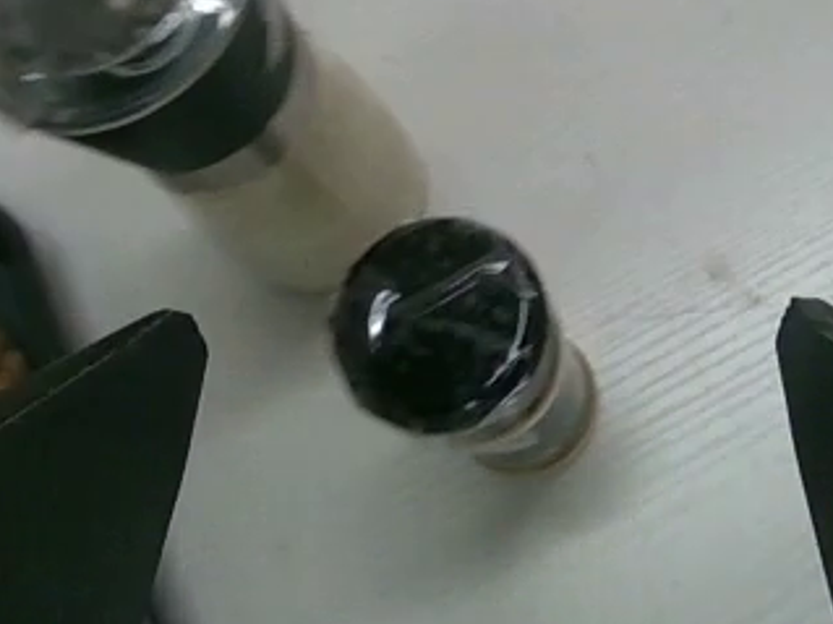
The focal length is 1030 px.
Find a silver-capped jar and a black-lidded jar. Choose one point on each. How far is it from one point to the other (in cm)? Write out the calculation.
Silver-capped jar: pixel (126, 30), depth ≈ 18.9 cm
Black-lidded jar: pixel (450, 345), depth ≈ 18.6 cm
Difference across the image ≈ 8.3 cm
Depth difference = 18.9 - 18.6 = 0.3 cm
Distance = √(difference across the image² + depth difference²) = √(8.3² + 0.3²) = 8.3 cm
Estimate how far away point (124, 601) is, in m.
0.119
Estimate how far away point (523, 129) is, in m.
0.314
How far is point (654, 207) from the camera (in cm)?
29.9
